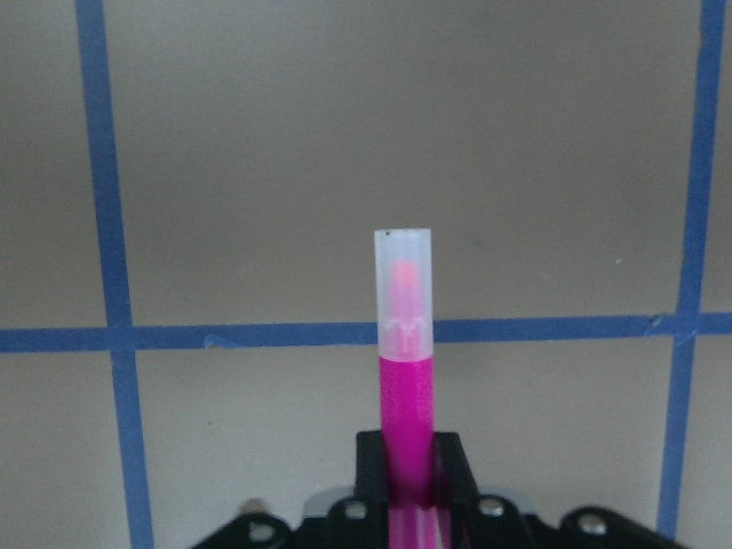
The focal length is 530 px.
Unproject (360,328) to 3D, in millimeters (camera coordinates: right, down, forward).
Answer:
(-3, 23, 223)

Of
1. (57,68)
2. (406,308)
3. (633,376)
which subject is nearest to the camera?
(406,308)

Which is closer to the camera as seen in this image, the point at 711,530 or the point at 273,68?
the point at 273,68

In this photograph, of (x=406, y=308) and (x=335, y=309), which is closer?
(x=406, y=308)

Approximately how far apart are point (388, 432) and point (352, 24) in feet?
0.50

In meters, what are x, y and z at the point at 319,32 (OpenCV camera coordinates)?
(-0.019, -0.093, 0.204)

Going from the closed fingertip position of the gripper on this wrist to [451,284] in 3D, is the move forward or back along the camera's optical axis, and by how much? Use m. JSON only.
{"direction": "forward", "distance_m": 0.062}

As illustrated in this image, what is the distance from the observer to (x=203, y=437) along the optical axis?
228 millimetres

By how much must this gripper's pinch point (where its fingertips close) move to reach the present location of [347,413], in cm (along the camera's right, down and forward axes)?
(-2.1, 0.2, 6.9)

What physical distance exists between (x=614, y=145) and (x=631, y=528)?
0.16 metres

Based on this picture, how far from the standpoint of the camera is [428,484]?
144 millimetres

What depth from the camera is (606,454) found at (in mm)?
239

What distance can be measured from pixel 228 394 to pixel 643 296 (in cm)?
18.2

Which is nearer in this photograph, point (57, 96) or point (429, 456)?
point (429, 456)

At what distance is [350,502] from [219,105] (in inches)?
6.15

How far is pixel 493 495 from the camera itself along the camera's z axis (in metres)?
0.12

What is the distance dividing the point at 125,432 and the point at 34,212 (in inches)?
3.84

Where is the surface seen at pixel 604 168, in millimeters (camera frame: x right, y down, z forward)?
(97, -43, 217)

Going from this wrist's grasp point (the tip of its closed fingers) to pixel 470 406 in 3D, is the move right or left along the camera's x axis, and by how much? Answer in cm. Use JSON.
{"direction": "right", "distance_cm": 3.3}

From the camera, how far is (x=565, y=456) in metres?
0.24

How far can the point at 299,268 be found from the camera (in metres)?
0.22

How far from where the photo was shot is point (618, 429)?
237mm

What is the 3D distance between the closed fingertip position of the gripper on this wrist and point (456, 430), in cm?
7.9

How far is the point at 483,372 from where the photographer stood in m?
0.23

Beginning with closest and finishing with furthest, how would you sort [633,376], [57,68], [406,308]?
[406,308]
[57,68]
[633,376]

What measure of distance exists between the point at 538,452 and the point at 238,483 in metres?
0.13

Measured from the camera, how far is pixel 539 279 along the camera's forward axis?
0.734ft
